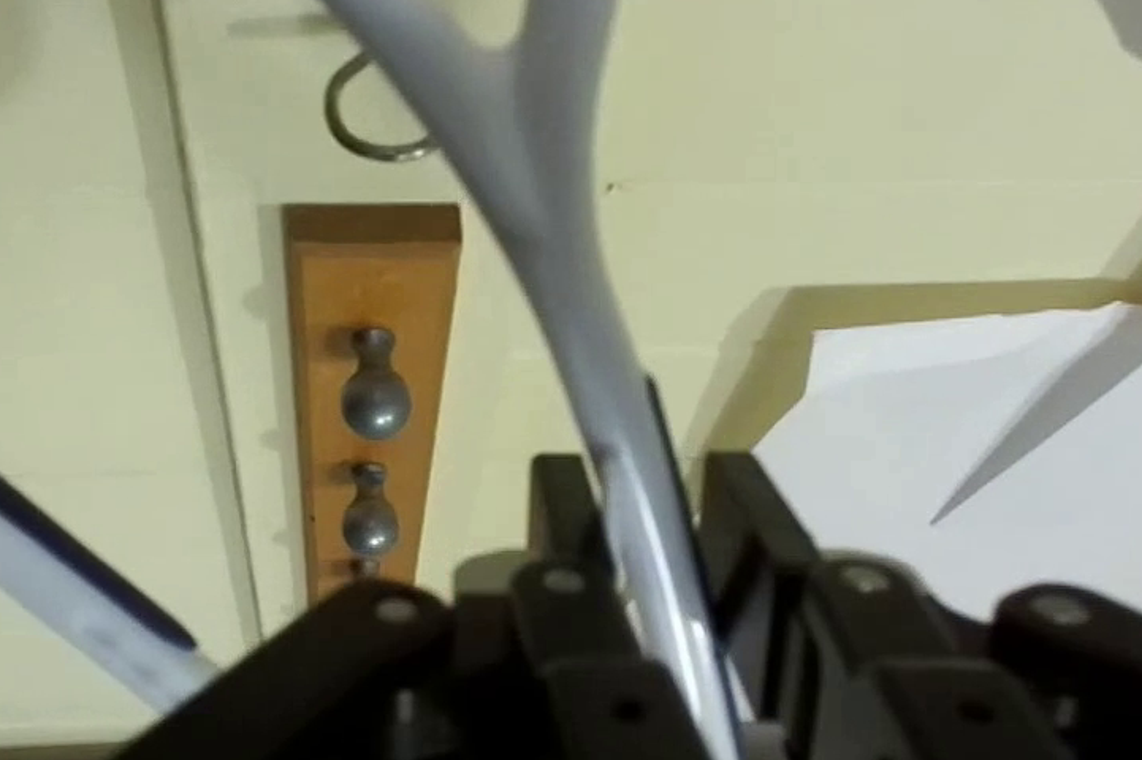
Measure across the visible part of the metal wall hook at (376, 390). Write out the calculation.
Real size: about 3.1 cm
Endpoints: (376, 326), (376, 439)
Apparent size = 439 - 326 = 113 px
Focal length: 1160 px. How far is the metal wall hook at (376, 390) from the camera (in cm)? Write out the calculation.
Distance from the camera = focal length * real size / apparent size = 1160 * 3.1 / 113 = 31.8 cm
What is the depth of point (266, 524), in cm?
45.0
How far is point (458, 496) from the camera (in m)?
0.45
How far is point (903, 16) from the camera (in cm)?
27.8
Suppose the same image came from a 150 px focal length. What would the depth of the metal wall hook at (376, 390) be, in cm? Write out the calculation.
Distance from the camera = focal length * real size / apparent size = 150 * 3.1 / 113 = 4.1 cm
